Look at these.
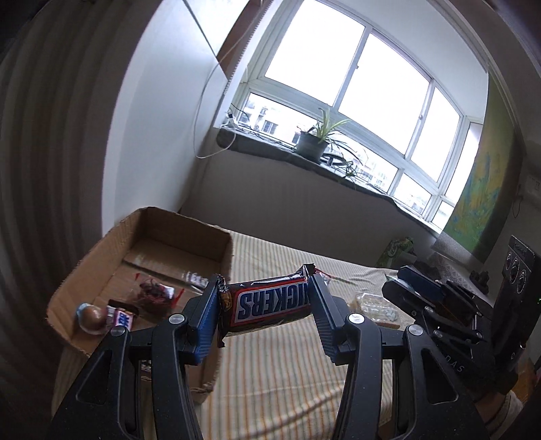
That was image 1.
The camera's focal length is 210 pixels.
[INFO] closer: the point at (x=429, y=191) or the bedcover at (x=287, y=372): the bedcover at (x=287, y=372)
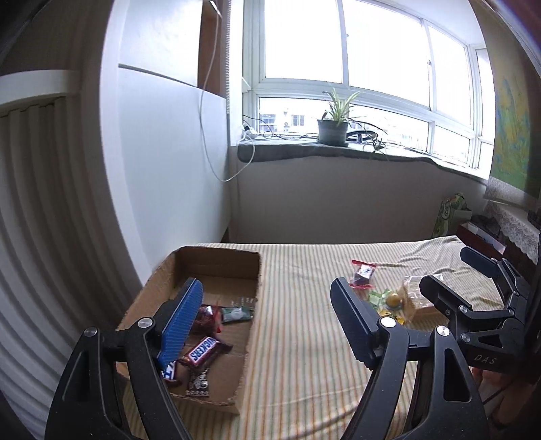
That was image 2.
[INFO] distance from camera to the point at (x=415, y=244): 45.7 cm
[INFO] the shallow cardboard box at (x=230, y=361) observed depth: 22.3 cm
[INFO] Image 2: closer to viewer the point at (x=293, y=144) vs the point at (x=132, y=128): the point at (x=132, y=128)
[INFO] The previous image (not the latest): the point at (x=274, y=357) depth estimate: 22.4 cm
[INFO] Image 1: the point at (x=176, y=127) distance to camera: 36.9 cm
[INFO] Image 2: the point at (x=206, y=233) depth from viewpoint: 59.4 cm
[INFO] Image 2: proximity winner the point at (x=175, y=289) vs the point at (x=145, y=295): the point at (x=145, y=295)
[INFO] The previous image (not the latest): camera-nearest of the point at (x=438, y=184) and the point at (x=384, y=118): the point at (x=384, y=118)
